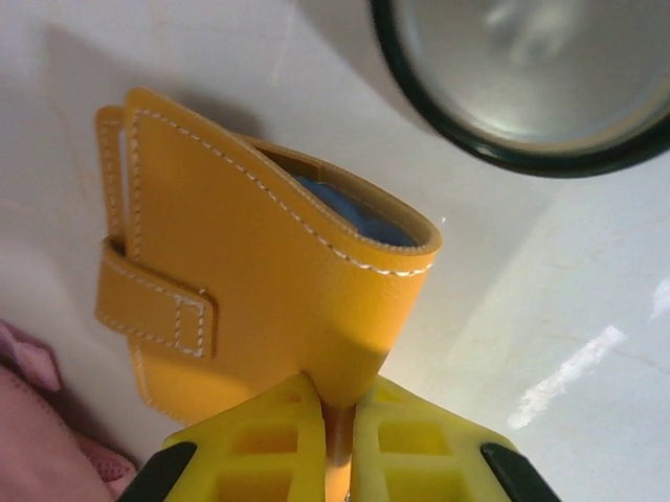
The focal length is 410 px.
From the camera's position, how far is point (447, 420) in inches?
2.76

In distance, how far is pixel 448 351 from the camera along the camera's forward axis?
9.3 centimetres

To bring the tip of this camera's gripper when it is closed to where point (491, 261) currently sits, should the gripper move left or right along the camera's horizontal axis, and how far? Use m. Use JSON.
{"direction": "right", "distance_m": 0.030}

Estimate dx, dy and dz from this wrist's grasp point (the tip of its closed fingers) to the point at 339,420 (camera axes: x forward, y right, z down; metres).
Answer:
(-0.016, 0.000, -0.002)

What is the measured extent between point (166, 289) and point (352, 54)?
0.06 metres

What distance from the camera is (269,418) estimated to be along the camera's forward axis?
72 millimetres

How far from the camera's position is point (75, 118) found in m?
0.11

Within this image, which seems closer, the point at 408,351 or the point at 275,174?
the point at 275,174

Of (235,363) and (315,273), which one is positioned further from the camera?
(235,363)

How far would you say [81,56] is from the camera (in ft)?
0.32

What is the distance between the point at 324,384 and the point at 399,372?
0.03 metres

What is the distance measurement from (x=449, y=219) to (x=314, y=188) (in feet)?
0.09

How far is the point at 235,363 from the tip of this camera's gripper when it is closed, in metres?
0.03

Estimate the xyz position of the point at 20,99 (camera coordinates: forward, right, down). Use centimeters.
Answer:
(11.3, -8.6, -4.2)

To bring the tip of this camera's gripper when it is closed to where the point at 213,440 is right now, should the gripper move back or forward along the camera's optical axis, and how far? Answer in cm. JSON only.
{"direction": "back", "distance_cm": 3.0}

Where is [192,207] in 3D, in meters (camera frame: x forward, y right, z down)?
(0.081, -0.027, -0.008)

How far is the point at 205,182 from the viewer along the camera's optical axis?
0.249 ft

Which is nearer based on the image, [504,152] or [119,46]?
[504,152]

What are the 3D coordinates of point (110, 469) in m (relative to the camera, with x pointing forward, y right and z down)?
(0.183, -0.100, 0.099)

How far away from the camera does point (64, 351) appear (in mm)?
171

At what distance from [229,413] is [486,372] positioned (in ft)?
0.18

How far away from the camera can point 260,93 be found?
0.08 metres

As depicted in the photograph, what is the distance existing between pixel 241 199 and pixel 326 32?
3.3 cm

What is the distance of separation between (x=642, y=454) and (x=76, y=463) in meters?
0.20

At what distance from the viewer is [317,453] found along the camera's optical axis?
6.1cm
